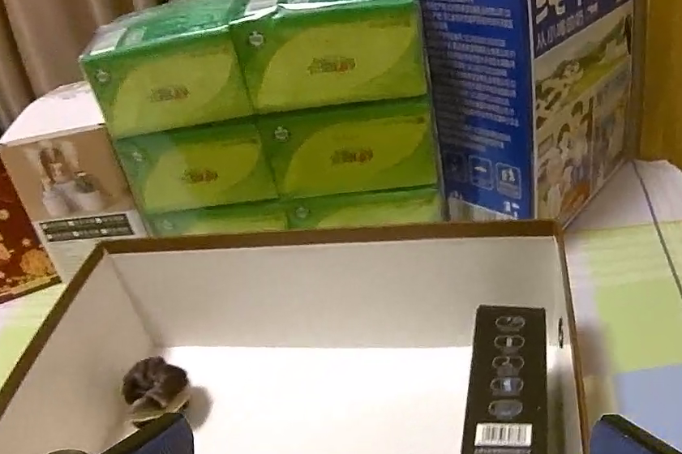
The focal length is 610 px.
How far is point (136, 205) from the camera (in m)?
0.506
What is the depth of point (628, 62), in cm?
54.2
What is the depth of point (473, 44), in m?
0.411
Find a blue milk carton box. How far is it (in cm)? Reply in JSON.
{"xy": [525, 0], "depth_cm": 36.8}
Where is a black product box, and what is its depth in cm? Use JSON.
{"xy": [503, 443], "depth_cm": 29.5}
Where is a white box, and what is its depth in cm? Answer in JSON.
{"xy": [323, 351], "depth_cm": 46.8}
